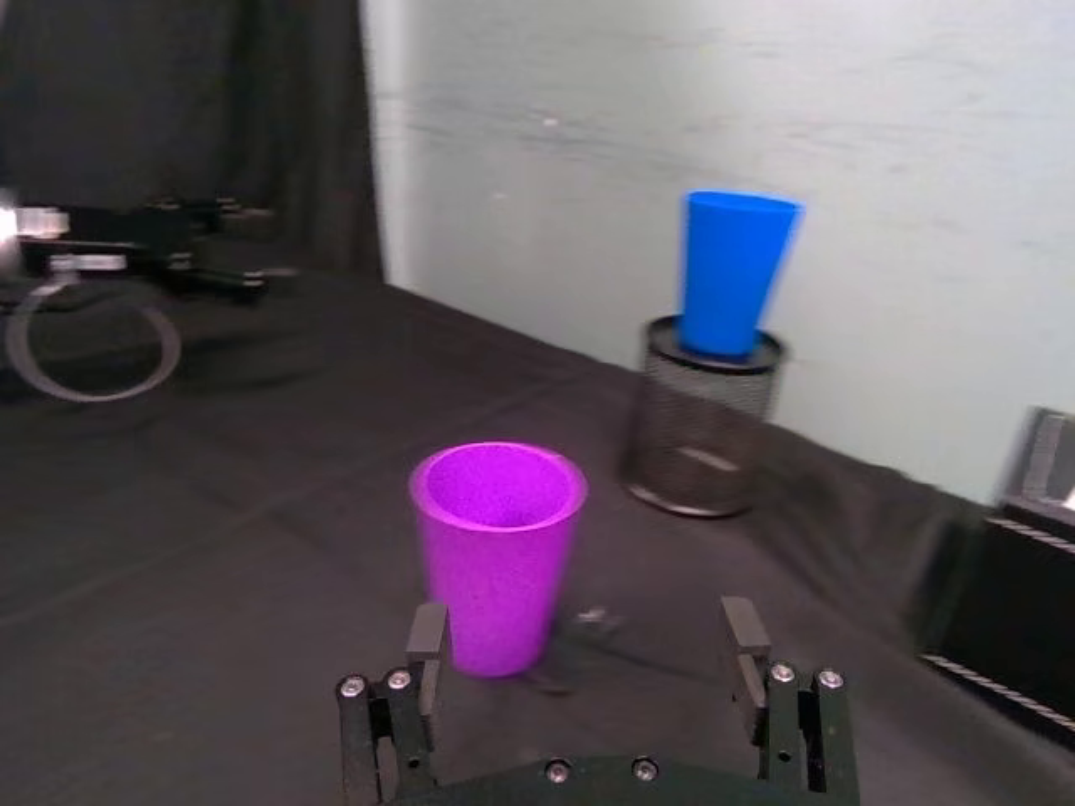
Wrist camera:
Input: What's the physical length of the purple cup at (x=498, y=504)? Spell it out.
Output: ten centimetres
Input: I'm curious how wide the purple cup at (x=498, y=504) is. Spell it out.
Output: six centimetres
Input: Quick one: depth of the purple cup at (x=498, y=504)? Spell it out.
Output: twenty-nine centimetres
